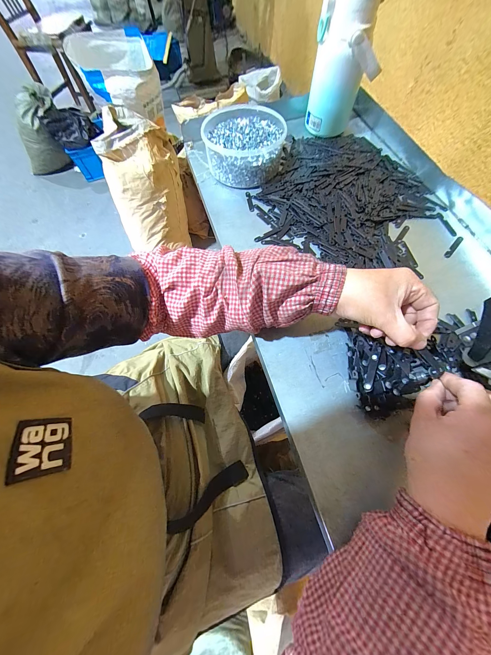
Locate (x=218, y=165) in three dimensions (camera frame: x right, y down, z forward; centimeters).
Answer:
(-4.9, -29.4, 43.3)

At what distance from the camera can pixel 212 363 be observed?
0.544 meters

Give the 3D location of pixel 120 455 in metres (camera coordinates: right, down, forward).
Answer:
(-0.122, 0.124, 0.231)

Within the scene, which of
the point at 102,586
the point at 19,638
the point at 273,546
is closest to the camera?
the point at 19,638

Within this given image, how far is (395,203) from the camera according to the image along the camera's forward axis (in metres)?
0.417

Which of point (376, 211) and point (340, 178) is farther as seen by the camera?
point (340, 178)

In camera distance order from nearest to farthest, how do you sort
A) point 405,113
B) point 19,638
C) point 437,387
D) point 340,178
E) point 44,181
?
point 19,638, point 437,387, point 340,178, point 405,113, point 44,181

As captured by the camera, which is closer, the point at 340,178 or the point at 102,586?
the point at 102,586

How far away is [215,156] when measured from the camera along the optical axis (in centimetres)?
42.3

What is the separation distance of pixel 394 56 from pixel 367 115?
3.599 ft

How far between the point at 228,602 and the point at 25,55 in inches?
115.60

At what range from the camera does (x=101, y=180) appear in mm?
1706

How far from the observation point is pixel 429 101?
3.558ft

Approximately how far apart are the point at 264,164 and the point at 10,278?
41.1cm

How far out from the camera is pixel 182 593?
0.325 metres

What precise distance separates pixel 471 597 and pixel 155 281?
1.206ft

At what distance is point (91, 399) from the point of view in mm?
225

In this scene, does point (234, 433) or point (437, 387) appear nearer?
point (437, 387)

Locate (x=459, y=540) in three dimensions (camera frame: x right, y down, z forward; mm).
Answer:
(152, 152, 170)

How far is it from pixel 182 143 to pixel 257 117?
114.1 centimetres

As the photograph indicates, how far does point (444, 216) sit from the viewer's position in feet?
1.342

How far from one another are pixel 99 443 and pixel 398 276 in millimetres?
328

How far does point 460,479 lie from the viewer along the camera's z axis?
0.181 metres
